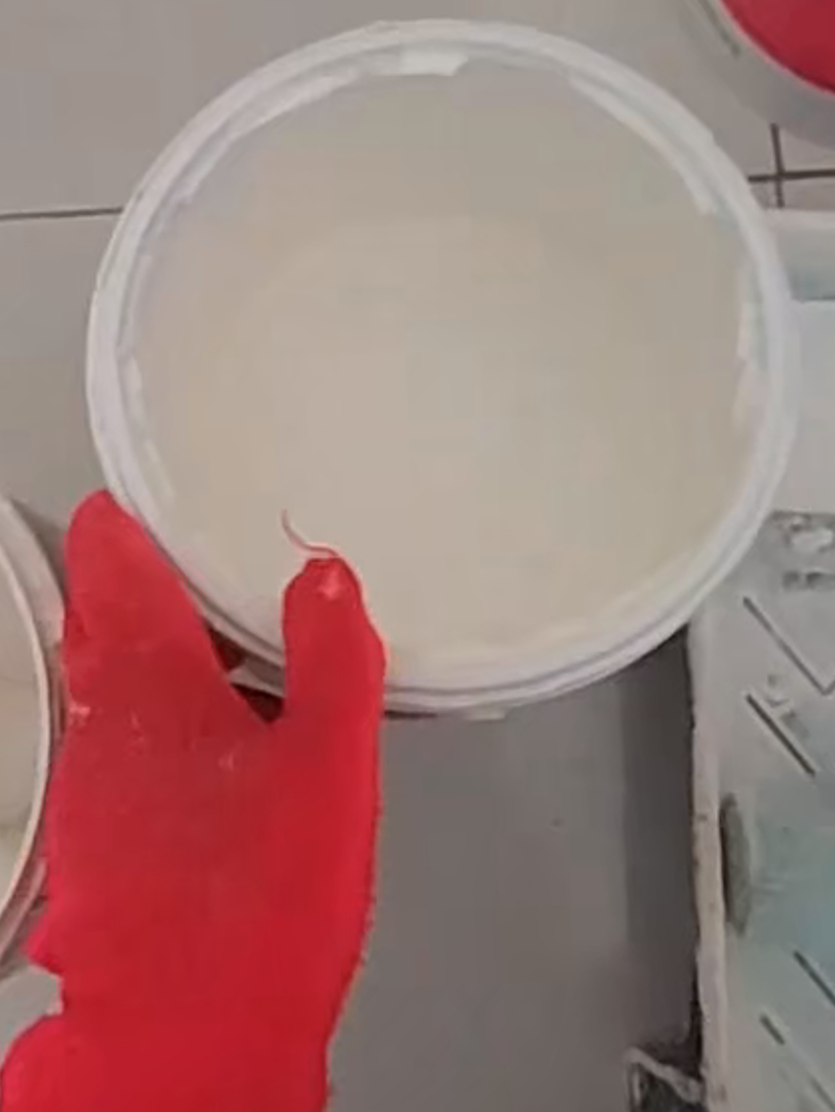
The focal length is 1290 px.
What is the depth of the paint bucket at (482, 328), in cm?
40.2
